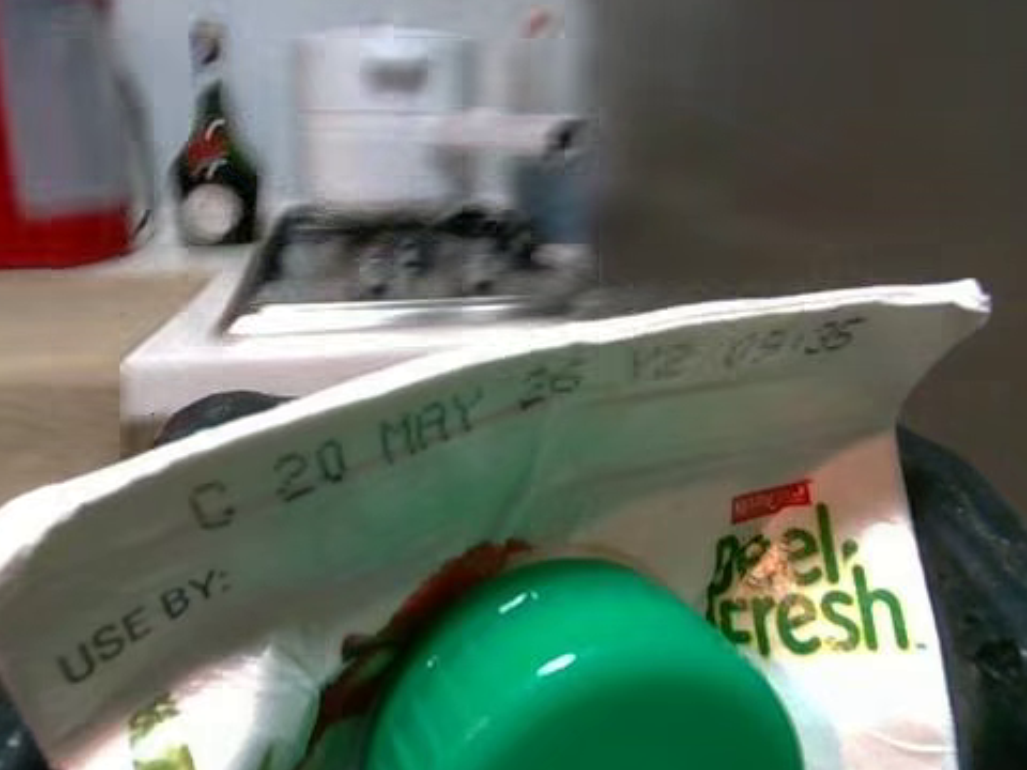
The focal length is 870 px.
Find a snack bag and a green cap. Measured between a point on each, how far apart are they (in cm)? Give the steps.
Snack bag: pixel (193, 612), depth ~ 5.8 cm
Green cap: pixel (574, 719), depth ~ 5.8 cm
Gap in the image plane ~ 2.7 cm
Depth gap = 5.8 - 5.8 = 0.0 cm
Total distance = sqrt(gap in the image plane**2 + depth gap**2) = sqrt(2.7**2 + 0.0**2) = 2.7 cm
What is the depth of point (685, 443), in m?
0.069
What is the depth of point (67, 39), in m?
0.811
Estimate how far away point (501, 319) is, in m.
0.595
